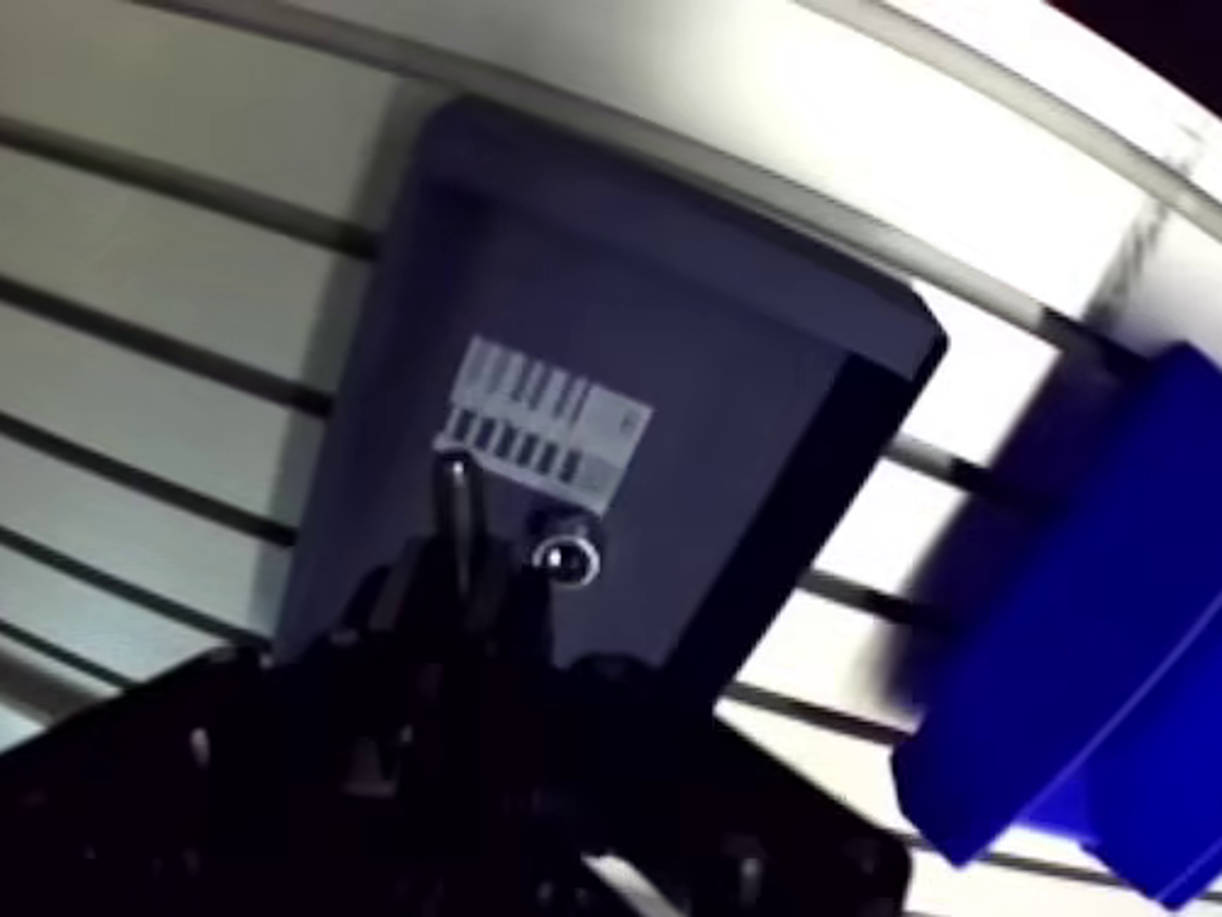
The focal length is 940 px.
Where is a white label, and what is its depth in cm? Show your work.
Location: (550, 430)
Endpoints: (452, 391), (631, 462)
Apparent size = √((631 - 452)² + (462 - 391)²) = 193 px
Physical size ≈ 5.1 cm
Depth = focal length · physical size / apparent size = 940 · 5.1 / 193 = 24.8 cm
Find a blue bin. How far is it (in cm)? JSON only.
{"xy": [1159, 737], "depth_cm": 28.0}
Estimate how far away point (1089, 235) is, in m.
0.215
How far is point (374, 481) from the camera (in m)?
0.256
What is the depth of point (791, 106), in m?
0.205
